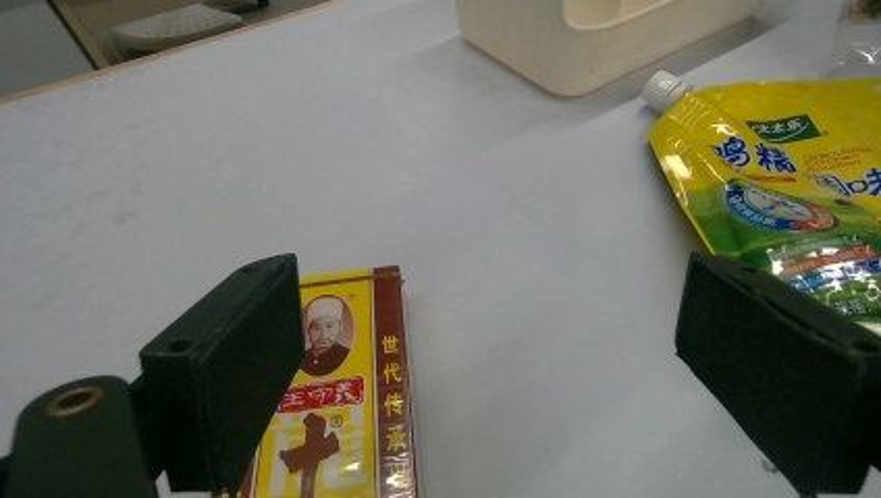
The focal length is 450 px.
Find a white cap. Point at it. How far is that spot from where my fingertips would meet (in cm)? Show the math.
Where the fingertips would meet: pixel (479, 279), depth ≈ 11.4 cm
White cap: pixel (665, 88), depth ≈ 25.8 cm
Forward = object depth - fingertip depth = 25.8 - 11.4 = 14.4 cm
Right of the fingertips ≈ 12.0 cm
Down from the fingertips ≈ -10.0 cm
Distance = sqrt(forward^2 + right^2 + down^2) = sqrt(14.4^2 + 12.0^2 + (-10.0)^2) = 21.2 cm
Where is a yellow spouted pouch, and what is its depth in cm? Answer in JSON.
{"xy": [765, 148], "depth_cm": 23.3}
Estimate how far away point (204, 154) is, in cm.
27.1
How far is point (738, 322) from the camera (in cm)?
7.5
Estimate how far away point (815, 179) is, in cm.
21.9
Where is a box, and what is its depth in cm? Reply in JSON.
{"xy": [337, 451], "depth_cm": 13.4}
